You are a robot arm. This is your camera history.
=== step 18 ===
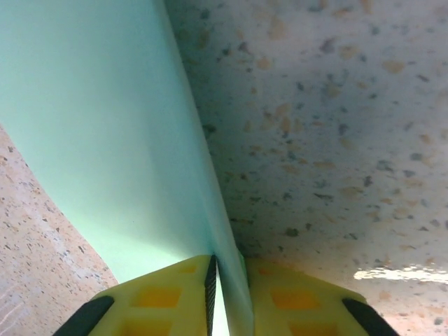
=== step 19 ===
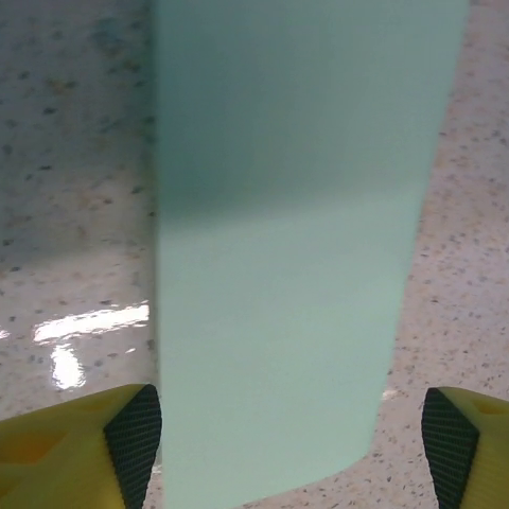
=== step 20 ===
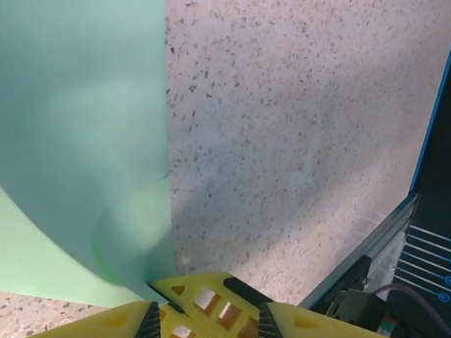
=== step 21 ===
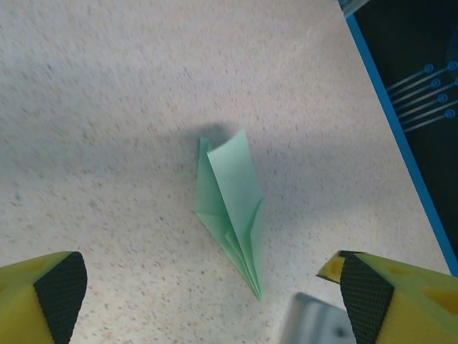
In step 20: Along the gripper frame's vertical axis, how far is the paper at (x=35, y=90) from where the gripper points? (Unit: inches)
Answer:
1.7 inches up
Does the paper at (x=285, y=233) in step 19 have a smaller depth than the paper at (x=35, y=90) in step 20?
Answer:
No
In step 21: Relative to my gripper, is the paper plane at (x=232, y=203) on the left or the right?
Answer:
Right
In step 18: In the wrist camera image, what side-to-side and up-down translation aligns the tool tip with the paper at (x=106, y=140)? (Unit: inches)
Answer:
1.5 inches to the left, 1.6 inches up
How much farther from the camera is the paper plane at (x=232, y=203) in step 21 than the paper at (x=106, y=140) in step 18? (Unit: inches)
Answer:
11.3 inches
